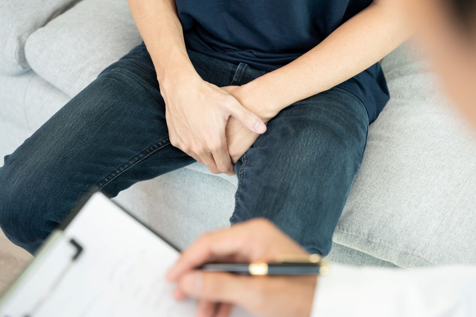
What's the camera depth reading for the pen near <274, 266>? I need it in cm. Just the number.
42.5
